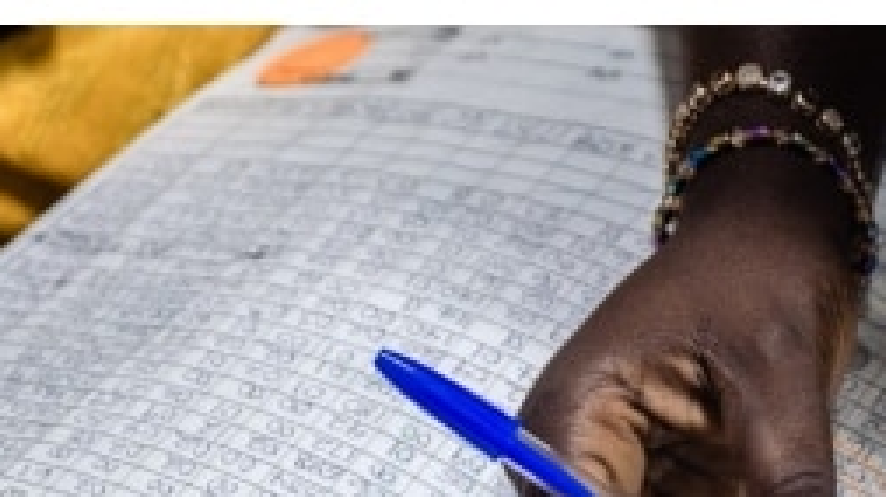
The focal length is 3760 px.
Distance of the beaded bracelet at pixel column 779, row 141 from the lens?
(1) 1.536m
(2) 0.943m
2
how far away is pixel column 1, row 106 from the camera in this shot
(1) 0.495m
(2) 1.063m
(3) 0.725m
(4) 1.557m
2
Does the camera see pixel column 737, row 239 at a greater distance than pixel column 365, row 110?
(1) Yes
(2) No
2
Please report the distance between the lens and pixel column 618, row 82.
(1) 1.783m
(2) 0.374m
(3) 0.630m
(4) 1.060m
4
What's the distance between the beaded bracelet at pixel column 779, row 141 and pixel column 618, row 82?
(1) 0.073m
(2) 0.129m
2
